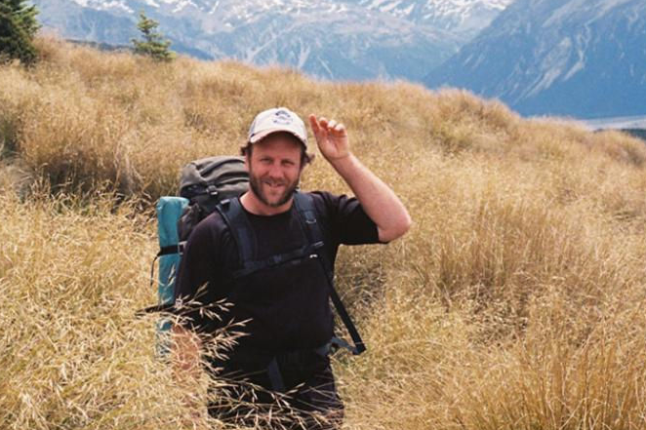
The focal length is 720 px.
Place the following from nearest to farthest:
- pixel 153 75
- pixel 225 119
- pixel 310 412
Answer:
pixel 310 412 → pixel 225 119 → pixel 153 75

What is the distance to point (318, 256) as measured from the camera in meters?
3.50

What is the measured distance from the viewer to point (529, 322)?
403 centimetres

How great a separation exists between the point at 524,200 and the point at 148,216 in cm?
330

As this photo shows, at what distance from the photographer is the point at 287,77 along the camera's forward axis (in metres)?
15.1

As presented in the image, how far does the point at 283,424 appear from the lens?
3331 millimetres

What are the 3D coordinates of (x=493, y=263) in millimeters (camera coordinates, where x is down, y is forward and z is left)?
(352, 5315, -1240)

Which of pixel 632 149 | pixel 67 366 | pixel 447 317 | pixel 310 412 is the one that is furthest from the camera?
pixel 632 149

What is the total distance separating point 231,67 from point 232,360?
12594 millimetres

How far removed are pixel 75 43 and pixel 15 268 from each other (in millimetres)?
14677

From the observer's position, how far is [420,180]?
7059 millimetres

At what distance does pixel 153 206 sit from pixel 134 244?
67.6 inches

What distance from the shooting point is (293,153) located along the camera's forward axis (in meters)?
3.42

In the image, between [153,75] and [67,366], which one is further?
[153,75]

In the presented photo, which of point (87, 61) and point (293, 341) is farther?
point (87, 61)

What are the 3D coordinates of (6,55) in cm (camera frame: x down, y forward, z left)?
(-281, 1225, 558)

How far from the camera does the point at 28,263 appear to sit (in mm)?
3691

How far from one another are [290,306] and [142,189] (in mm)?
3650

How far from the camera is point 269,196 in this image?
3427mm

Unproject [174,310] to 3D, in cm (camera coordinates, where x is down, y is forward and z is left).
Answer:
(45, 340, 71)

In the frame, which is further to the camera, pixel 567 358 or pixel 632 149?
pixel 632 149

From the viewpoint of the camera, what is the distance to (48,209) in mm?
5237

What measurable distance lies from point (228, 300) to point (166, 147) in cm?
441
